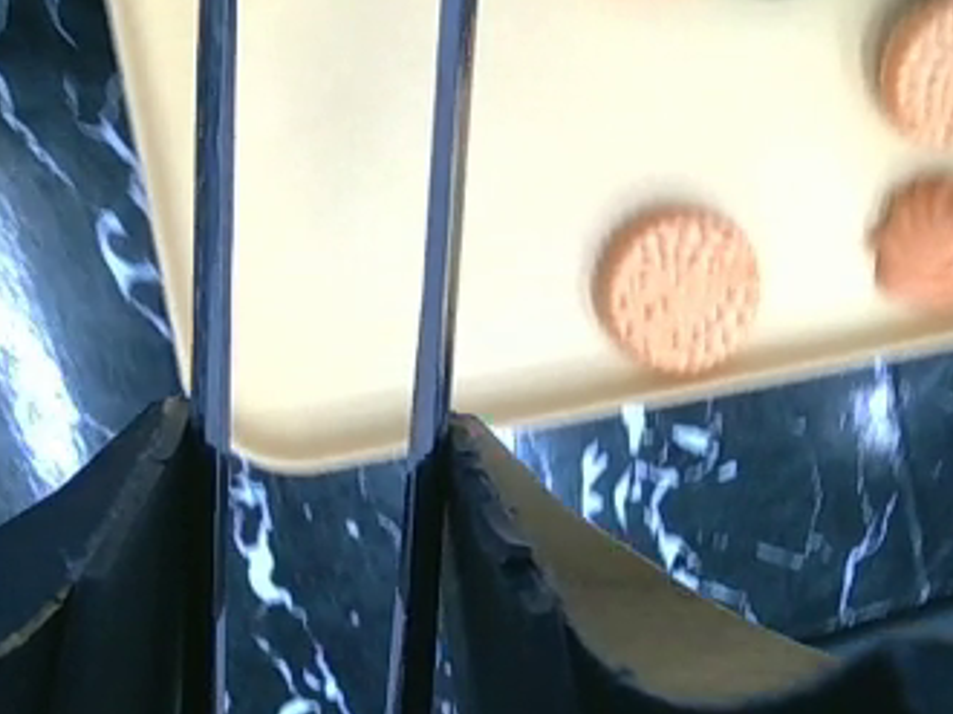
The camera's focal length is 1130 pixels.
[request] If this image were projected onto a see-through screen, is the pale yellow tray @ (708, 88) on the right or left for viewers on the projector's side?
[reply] right
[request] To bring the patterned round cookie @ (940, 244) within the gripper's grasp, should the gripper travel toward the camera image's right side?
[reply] yes
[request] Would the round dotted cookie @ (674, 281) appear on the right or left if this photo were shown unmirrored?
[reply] right
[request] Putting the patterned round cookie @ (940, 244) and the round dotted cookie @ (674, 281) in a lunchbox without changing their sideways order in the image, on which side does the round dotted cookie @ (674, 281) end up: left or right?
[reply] left
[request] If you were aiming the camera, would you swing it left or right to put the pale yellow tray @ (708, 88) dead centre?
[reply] right
